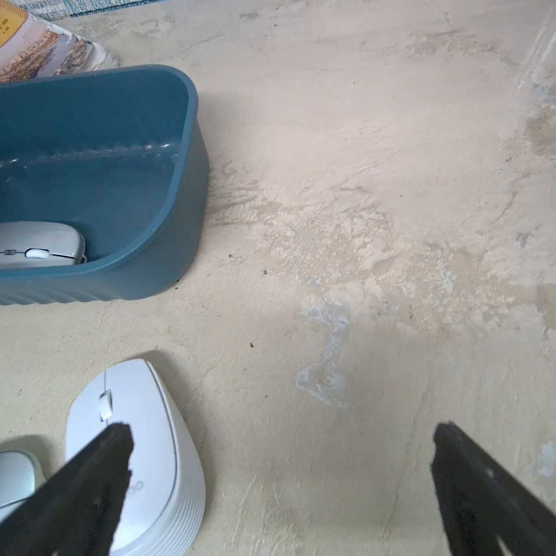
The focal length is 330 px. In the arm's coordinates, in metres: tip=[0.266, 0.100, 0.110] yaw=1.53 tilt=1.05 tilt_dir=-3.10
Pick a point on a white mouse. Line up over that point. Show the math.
White mouse: pixel (146, 425)
Going straight down, the gripper lands at: (308, 467)
Error right in the image ≈ -0.082 m
Error up in the image ≈ 0.016 m
Image right, in the arm's axes = (cos(yaw), sin(yaw)) = (cos(1.53), sin(1.53)) = (0.041, 0.999)
Image up, in the arm's axes = (-sin(yaw), cos(yaw)) = (-0.999, 0.041)
Move = error right · image right + error up · image up = -0.082 · (0.041, 0.999) + 0.016 · (-0.999, 0.041) = (-0.019, -0.081) m
Target = tip + move = (0.266, 0.100) + (-0.019, -0.081) = (0.247, 0.019) m
Length of the move = √((-0.019)² + (-0.081)²) = 0.083 m
Lined up already (within 0.02 m)? 0.083 ≥ 0.02, so no
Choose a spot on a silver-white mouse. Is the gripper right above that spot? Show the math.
Silver-white mouse: pixel (17, 246)
Going straight down, the gripper lands at: (308, 467)
Error right in the image ≈ -0.201 m
Error up in the image ≈ 0.123 m
Image right, in the arm's axes = (cos(yaw), sin(yaw)) = (cos(1.53), sin(1.53)) = (0.041, 0.999)
Image up, in the arm's axes = (-sin(yaw), cos(yaw)) = (-0.999, 0.041)
Move = error right · image right + error up · image up = -0.201 · (0.041, 0.999) + 0.123 · (-0.999, 0.041) = (-0.131, -0.196) m
Target = tip + move = (0.266, 0.100) + (-0.131, -0.196) = (0.135, -0.096) m
Length of the move = √((-0.131)² + (-0.196)²) = 0.236 m
Lined up (within 0.02 m)? 0.236 ≥ 0.02, so no
